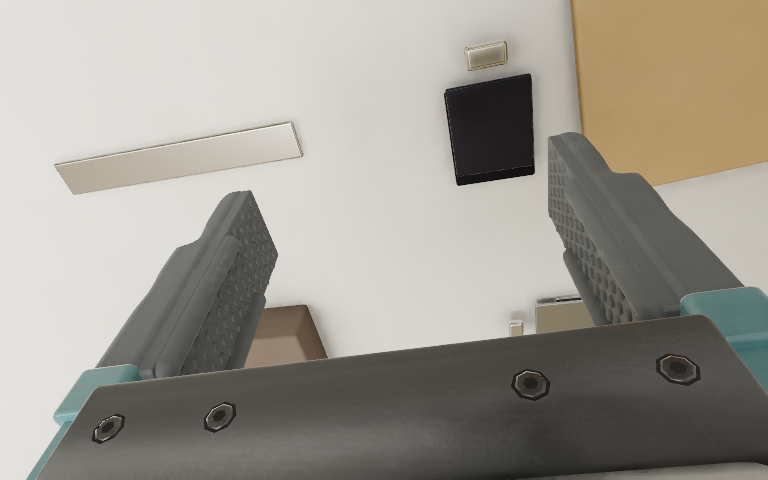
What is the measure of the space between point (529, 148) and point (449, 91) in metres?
0.048

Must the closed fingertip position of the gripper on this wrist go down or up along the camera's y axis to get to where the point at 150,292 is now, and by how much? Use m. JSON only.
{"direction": "down", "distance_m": 0.026}

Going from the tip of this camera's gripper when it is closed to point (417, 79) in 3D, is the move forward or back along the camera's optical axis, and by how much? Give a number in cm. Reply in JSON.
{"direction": "forward", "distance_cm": 6.0}

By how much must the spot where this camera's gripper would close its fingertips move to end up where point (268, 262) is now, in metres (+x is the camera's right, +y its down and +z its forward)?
(-0.045, 0.021, 0.004)

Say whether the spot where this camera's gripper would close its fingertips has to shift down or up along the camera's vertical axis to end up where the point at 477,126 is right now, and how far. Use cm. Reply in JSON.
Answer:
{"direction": "up", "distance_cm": 4.1}

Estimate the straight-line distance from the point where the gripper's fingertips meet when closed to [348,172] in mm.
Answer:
96

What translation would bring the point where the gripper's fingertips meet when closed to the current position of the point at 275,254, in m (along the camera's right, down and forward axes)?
(-0.044, 0.018, 0.009)

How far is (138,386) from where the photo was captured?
2.90 inches

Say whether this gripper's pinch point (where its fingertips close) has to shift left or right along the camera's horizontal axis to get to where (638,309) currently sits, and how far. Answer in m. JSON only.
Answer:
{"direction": "right", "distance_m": 0.039}

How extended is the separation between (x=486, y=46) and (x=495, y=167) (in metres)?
0.060

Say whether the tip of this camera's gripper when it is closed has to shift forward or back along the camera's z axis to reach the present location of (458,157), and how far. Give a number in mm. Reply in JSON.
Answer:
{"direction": "forward", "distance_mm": 74}

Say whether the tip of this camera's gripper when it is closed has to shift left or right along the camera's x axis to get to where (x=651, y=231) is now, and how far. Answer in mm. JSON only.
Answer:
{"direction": "right", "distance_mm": 48}

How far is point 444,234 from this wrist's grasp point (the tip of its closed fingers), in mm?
112

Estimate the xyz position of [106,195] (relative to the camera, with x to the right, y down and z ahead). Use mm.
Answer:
(-160, -26, 263)

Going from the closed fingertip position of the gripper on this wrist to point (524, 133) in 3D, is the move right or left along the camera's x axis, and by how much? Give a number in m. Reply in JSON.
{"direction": "right", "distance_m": 0.061}

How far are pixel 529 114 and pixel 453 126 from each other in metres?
0.035

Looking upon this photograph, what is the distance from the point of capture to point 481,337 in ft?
1.002

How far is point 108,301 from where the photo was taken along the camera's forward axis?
31.3cm

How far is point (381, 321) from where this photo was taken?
11.97 inches

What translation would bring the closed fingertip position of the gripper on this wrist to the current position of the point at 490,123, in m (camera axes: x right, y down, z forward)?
(0.045, -0.042, 0.063)
